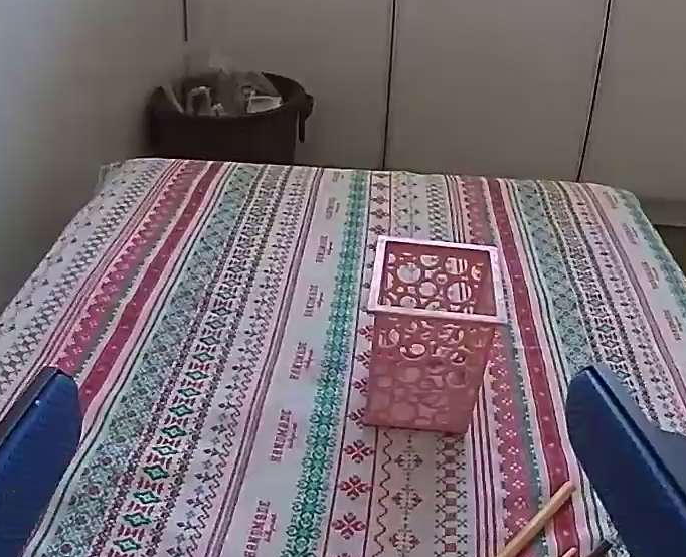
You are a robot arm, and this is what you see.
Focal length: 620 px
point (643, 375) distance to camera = 43.3 centimeters
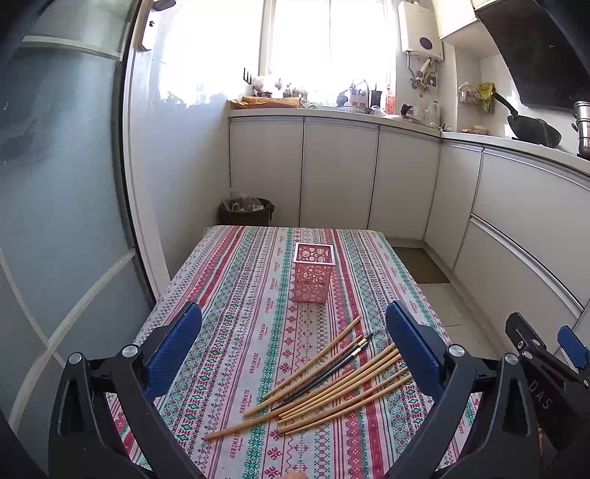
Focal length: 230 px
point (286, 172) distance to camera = 118.0 centimeters
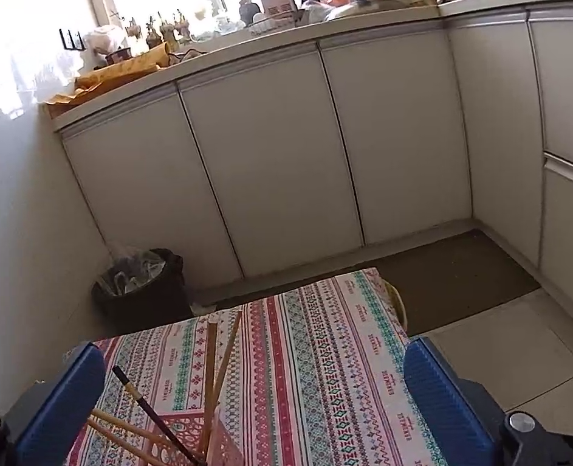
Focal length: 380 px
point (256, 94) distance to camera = 96.9 centimeters
